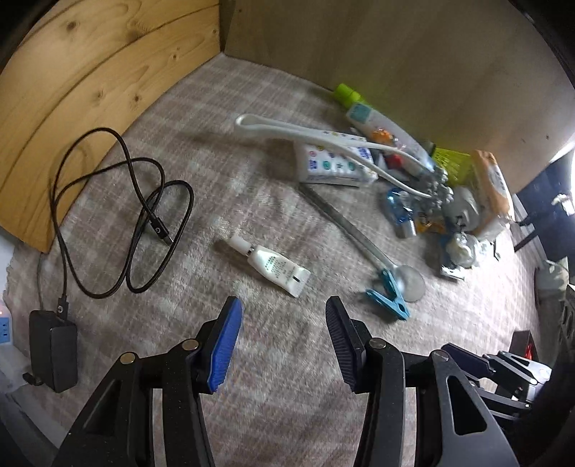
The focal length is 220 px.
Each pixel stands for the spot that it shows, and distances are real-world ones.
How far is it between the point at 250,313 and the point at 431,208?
0.737 ft

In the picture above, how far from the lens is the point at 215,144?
0.199m

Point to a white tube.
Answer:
(275, 268)

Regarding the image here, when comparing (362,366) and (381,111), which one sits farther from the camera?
(381,111)

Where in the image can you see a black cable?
[159,227]

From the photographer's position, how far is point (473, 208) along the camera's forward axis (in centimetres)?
19.4

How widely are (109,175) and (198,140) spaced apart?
104 millimetres

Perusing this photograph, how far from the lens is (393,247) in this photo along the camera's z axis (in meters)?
0.211

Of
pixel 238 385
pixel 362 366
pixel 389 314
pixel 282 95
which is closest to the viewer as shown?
pixel 362 366

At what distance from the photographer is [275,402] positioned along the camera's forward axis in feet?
0.496

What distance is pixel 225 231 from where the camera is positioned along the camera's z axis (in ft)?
0.589

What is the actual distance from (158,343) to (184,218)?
0.346 ft

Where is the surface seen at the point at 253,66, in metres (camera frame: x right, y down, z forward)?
(-0.045, -0.257, 0.247)

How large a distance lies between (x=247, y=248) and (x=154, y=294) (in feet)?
0.285

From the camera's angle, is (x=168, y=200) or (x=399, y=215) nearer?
(x=168, y=200)

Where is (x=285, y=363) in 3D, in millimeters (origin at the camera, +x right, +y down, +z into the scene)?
(1, 98, 162)

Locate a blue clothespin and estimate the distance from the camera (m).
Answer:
(390, 300), 0.193 m

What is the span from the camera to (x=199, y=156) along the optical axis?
19.3cm

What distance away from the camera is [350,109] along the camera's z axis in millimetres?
229

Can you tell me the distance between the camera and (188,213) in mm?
171
